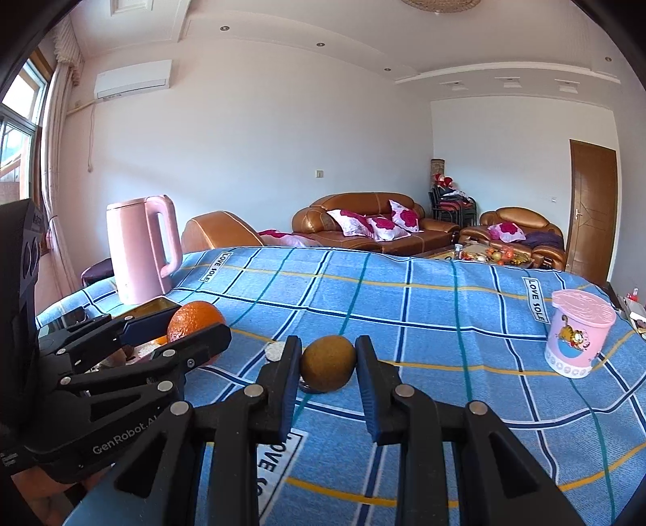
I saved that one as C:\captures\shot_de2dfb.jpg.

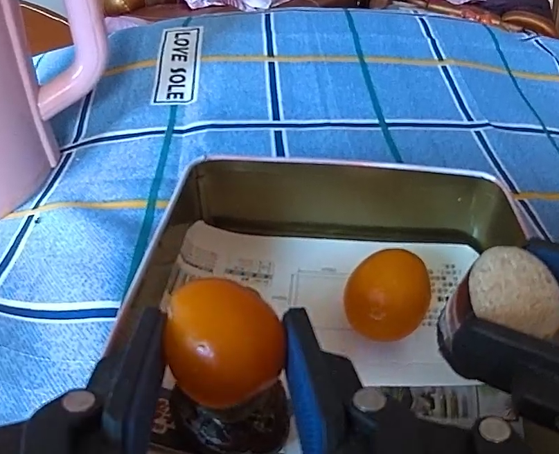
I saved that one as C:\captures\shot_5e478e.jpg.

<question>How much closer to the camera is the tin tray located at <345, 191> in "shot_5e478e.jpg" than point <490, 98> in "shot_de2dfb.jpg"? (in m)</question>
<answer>2.42 metres</answer>
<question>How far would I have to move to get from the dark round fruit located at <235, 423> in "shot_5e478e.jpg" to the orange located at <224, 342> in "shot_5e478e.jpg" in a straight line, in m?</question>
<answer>0.04 metres</answer>
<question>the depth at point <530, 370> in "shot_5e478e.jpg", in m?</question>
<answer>0.09 metres</answer>
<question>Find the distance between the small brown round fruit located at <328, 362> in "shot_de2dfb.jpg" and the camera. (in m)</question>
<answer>0.11 metres</answer>
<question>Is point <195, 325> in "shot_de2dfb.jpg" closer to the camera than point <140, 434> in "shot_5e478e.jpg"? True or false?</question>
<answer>false</answer>
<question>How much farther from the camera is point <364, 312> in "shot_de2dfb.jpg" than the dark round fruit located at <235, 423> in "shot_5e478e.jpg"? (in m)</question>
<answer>0.23 metres</answer>
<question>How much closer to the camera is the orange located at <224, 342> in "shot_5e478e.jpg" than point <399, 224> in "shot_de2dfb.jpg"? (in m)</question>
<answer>2.73 metres</answer>
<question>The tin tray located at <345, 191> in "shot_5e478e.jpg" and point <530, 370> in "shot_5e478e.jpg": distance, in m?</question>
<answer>0.13 metres</answer>
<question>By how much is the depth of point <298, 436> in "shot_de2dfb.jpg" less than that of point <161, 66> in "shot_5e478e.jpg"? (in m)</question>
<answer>0.15 metres</answer>
